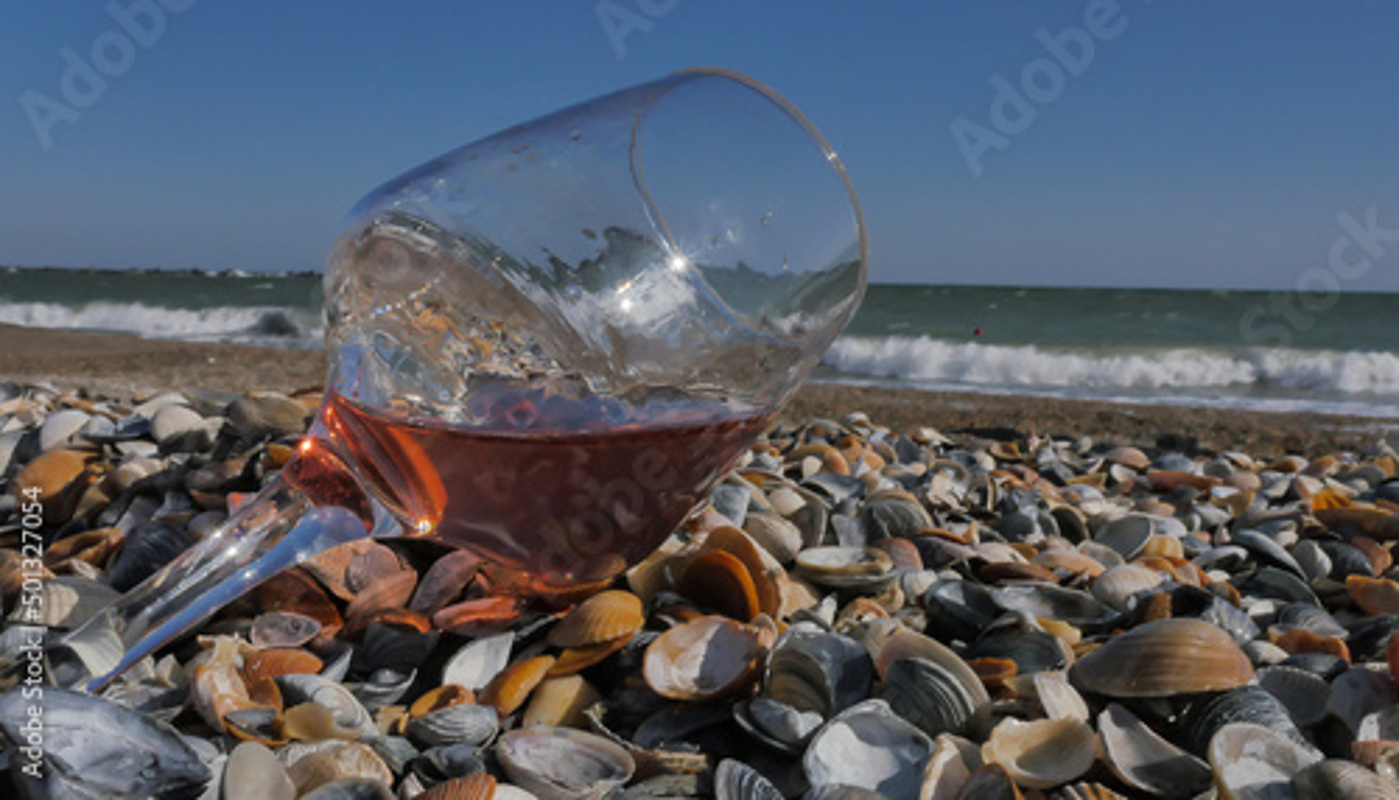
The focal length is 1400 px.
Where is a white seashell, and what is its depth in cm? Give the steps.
Pixel: (1042, 751)
Edge pixels: (983, 751), (1095, 751)
Size in pixels = 1095 - 983 = 112 px
Real size ≈ 2.1 cm
Distance from the camera = focal length * real size / size in pixels = 1400 * 2.1 / 112 = 26.2 cm
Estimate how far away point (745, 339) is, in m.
0.272
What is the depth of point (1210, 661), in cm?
27.8
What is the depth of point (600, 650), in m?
0.284
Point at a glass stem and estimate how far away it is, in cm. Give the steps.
Pixel: (205, 580)
Edge pixels: (51, 678), (376, 504)
Size in pixels = sqrt((376 - 51)^2 + (678 - 504)^2) = 369 px
Real size ≈ 6.8 cm
Distance from the camera = focal length * real size / size in pixels = 1400 * 6.8 / 369 = 25.8 cm
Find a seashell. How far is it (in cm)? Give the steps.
Pixel: (1165, 661)
Edge pixels: (1070, 672), (1246, 655)
Size in pixels = sqrt((1246 - 1070)^2 + (672 - 655)^2) = 177 px
Real size ≈ 3.5 cm
Distance from the camera = focal length * real size / size in pixels = 1400 * 3.5 / 177 = 27.7 cm
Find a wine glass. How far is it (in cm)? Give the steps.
Pixel: (547, 351)
Edge pixels: (60, 681), (826, 149)
Size in pixels = sqrt((826 - 60)^2 + (681 - 149)^2) = 933 px
Real size ≈ 17.8 cm
Distance from the camera = focal length * real size / size in pixels = 1400 * 17.8 / 933 = 26.7 cm
